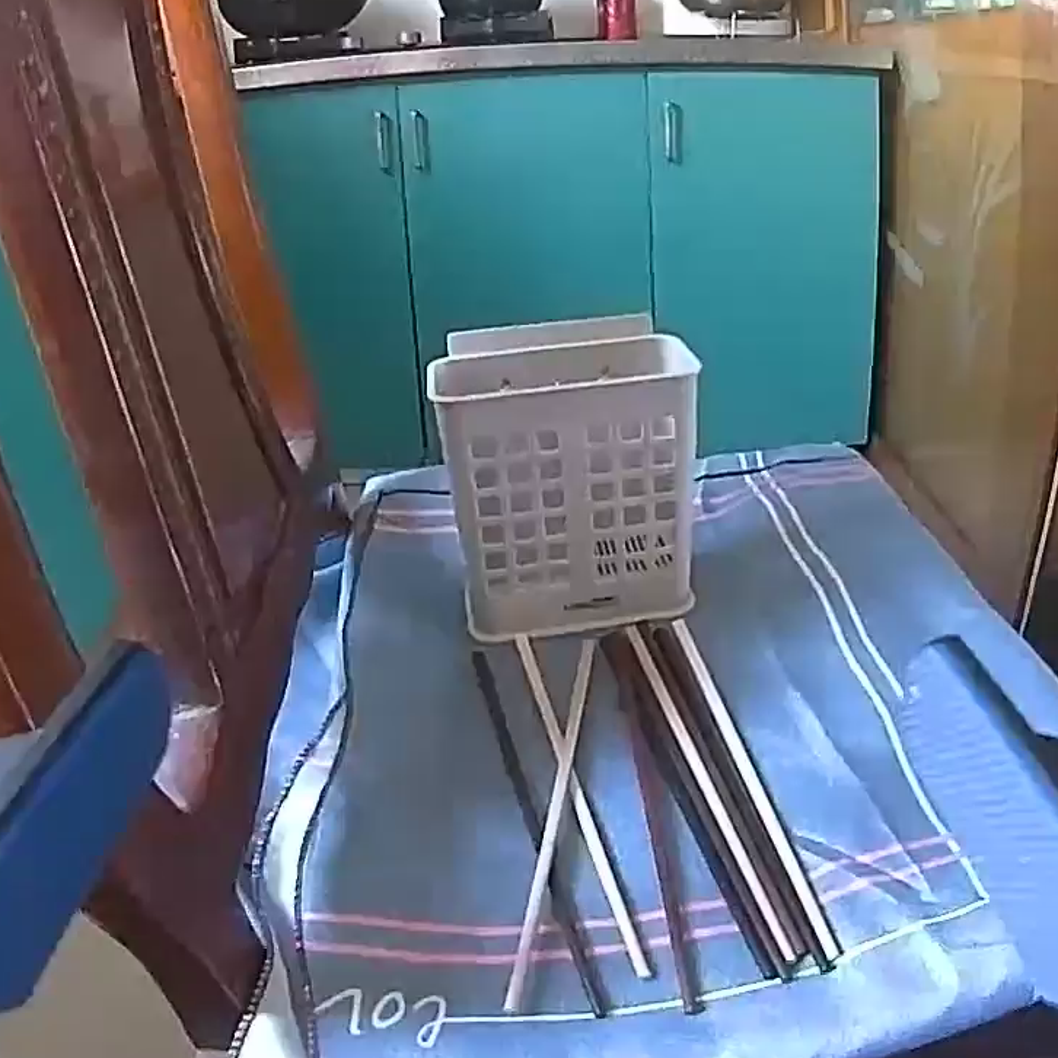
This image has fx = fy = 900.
Query: Suppose two grippers wait at opposite side edges of the image. Which one, left or right, has the shorter reach to the blue cloth at pixel [880, 690]?
Result: right
Query: If two balls were rolled at equal speed straight from the camera, one to the pale chopstick at pixel [525, 650] and one to the black chopstick at pixel [557, 886], which object would be hit first, the black chopstick at pixel [557, 886] or the pale chopstick at pixel [525, 650]?
Result: the black chopstick
